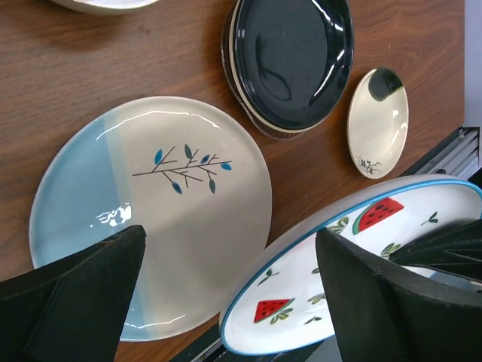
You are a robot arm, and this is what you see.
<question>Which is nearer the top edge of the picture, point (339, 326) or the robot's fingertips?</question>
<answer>The robot's fingertips are closer to the top edge than point (339, 326).</answer>
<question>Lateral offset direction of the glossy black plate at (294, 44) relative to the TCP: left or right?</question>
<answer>Right, no doubt.</answer>
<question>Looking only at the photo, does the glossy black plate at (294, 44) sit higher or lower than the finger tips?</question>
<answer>The glossy black plate at (294, 44) is higher in the photo.</answer>
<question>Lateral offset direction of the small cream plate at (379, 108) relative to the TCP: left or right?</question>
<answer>Right, no doubt.</answer>
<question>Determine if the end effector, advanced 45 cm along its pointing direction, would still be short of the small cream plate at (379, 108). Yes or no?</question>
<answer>no</answer>
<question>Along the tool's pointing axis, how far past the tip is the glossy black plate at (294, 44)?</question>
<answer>210 mm more.</answer>
